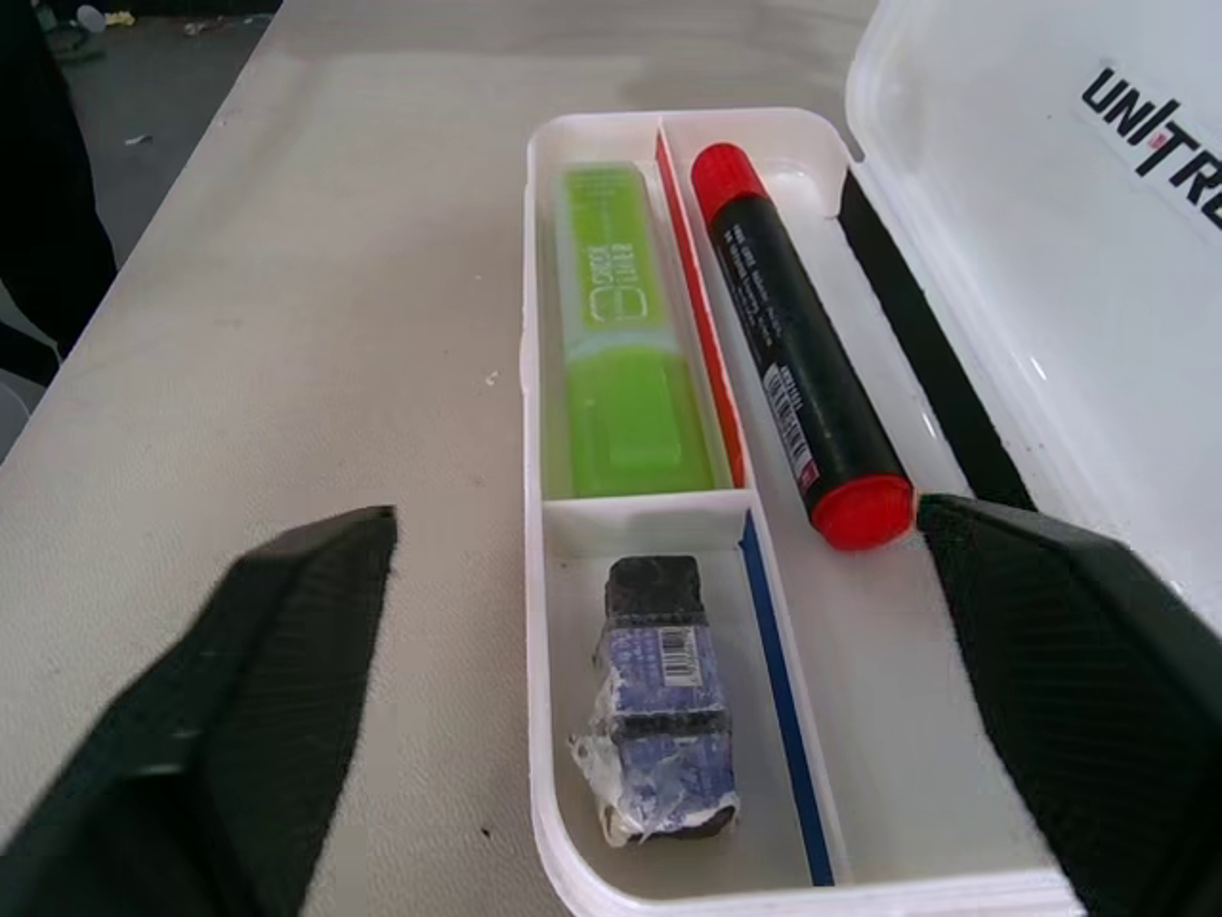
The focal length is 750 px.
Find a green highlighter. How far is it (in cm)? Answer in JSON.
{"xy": [634, 415], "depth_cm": 14.6}
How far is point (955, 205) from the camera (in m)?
0.175
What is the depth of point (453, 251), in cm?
21.4
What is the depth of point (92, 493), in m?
0.158
